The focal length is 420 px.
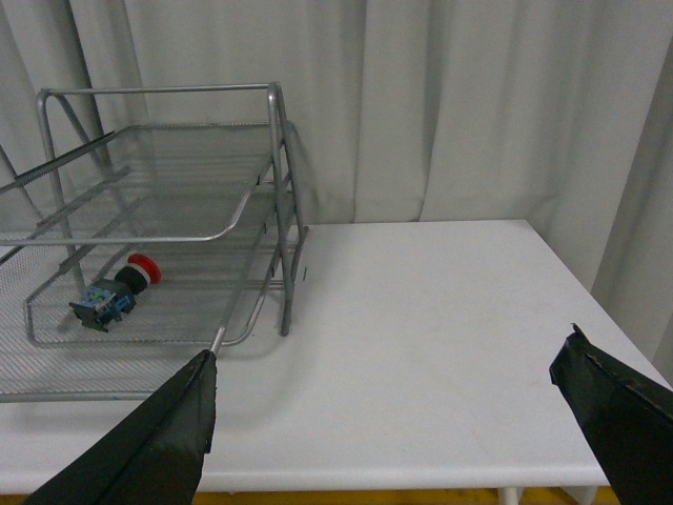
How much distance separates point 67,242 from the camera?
0.390 metres

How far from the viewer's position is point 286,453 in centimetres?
36.8

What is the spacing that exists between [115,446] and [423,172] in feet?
2.184

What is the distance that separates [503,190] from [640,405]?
2.220 ft

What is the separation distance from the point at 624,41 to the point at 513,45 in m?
0.135

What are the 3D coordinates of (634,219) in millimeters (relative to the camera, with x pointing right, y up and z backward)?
(483, 62, -673)

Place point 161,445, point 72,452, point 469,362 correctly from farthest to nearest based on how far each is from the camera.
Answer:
point 469,362 > point 72,452 > point 161,445

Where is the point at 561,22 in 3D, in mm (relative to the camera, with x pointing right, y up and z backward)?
(304, 319, -562)

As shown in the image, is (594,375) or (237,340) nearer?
(594,375)

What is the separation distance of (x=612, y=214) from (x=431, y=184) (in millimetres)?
276

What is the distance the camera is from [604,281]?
2.432 feet

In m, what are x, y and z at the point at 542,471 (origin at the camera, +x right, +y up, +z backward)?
(0.171, -0.178, -0.345)

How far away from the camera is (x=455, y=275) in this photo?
1.967ft

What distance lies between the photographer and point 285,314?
0.514 m

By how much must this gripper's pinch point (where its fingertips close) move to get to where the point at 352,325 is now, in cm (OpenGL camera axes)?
(1.2, -6.1, -41.4)

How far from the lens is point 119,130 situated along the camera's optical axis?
643 mm

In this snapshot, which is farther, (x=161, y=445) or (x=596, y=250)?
(x=596, y=250)

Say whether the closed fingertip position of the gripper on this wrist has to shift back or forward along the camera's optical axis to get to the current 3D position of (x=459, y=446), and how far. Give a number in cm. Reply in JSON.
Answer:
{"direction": "forward", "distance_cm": 26.7}

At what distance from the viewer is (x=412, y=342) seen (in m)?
0.486

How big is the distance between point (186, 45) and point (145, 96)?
0.102 meters

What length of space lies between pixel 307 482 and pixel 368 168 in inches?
18.66

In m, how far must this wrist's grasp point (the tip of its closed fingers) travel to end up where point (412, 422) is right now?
0.325

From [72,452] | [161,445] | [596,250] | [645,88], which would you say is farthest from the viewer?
[596,250]

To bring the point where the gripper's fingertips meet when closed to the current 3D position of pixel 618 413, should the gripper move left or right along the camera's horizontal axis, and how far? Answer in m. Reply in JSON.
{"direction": "right", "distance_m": 0.047}

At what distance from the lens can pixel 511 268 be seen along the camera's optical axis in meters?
0.608

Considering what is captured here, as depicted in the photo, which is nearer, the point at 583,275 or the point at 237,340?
the point at 237,340

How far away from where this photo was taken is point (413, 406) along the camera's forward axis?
40.6 cm
